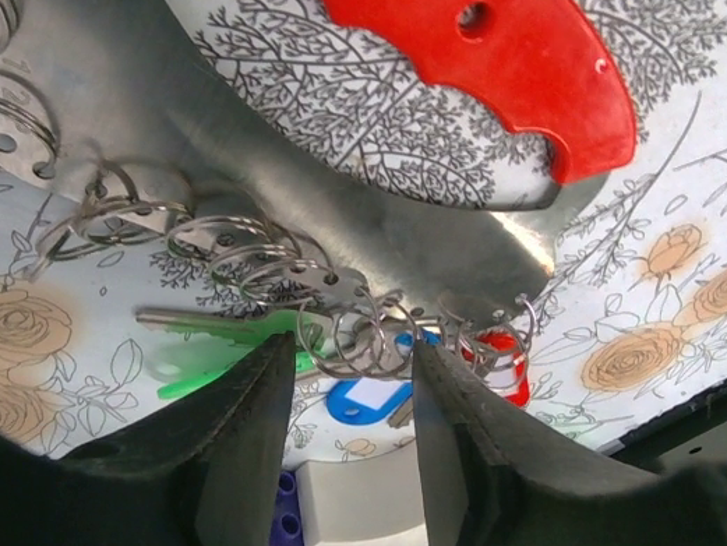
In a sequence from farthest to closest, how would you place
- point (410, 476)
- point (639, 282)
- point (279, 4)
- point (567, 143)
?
point (410, 476) → point (639, 282) → point (567, 143) → point (279, 4)

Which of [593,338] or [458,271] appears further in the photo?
[593,338]

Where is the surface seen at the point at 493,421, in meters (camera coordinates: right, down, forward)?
(0.020, 0.023, 0.092)

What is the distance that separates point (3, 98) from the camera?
4.39 inches

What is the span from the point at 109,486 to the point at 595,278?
166mm

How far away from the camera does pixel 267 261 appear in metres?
0.148

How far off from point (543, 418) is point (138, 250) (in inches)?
6.78

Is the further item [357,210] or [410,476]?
[410,476]

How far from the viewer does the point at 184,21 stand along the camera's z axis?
0.109m

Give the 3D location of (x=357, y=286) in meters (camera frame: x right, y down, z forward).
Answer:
(-0.002, 0.004, 0.162)

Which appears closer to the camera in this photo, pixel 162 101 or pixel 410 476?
pixel 162 101

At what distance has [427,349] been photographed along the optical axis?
136 millimetres

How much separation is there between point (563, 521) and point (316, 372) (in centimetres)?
14.8

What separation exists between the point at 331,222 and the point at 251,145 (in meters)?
0.029

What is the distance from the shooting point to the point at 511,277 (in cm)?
17.2

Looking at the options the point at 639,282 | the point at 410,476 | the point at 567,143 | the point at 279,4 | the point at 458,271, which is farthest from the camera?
the point at 410,476

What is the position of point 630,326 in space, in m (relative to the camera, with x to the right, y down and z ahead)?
(0.092, 0.018, 0.207)

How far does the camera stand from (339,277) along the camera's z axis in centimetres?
15.7

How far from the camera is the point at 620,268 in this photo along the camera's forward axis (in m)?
0.184

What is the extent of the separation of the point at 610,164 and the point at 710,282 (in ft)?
0.265

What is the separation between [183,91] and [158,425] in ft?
0.214

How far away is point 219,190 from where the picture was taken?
136mm

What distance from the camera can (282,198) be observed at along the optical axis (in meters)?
0.141
